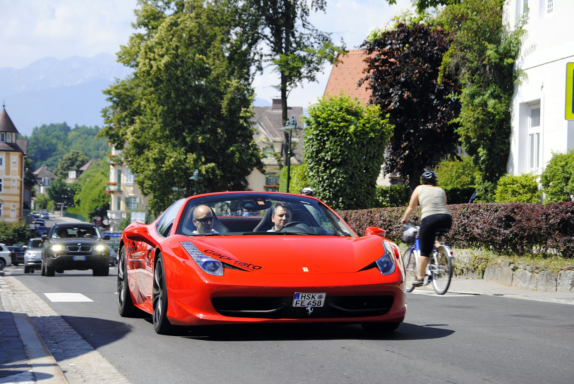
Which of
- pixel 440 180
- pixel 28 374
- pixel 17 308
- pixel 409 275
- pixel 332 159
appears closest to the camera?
pixel 28 374

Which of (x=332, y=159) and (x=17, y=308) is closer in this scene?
(x=17, y=308)

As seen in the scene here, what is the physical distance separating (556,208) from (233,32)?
33.2 meters

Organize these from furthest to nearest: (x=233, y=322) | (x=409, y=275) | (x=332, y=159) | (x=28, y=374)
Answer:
(x=332, y=159)
(x=409, y=275)
(x=233, y=322)
(x=28, y=374)

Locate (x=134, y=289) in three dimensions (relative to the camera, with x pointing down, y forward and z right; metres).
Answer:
(1.05, 7.70, -1.64)

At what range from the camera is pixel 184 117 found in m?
46.3

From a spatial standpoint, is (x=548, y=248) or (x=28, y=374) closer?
(x=28, y=374)

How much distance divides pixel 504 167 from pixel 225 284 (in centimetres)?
1765

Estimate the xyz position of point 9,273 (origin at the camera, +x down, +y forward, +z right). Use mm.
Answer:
(3562, 31516, -12175)

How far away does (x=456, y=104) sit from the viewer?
30828 mm

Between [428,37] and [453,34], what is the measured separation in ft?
19.9

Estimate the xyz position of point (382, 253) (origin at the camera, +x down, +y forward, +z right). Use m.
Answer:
(0.53, 6.24, 0.83)

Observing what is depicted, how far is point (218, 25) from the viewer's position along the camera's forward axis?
4488 centimetres

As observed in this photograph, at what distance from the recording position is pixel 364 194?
25.2m

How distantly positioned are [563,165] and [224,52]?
3103cm

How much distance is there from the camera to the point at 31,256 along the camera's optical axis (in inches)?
1239

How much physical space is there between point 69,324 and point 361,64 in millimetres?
47523

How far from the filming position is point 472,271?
48.3 ft

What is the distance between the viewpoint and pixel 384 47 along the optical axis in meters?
31.9

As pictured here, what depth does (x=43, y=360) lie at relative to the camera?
509cm

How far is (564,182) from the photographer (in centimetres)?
1664

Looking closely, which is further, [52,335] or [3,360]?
[52,335]

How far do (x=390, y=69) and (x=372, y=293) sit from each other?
26.7 meters
